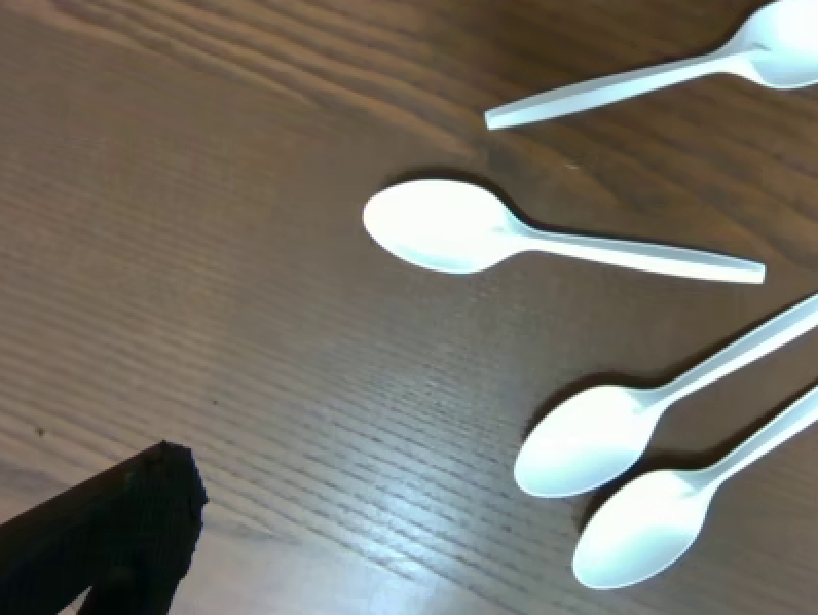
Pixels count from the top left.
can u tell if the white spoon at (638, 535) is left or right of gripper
Hmm, right.

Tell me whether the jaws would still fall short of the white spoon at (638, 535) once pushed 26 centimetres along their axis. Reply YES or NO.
NO

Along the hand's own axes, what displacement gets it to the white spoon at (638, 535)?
The gripper should go 5.6 centimetres to the right, 15.8 centimetres down and 12.5 centimetres forward.

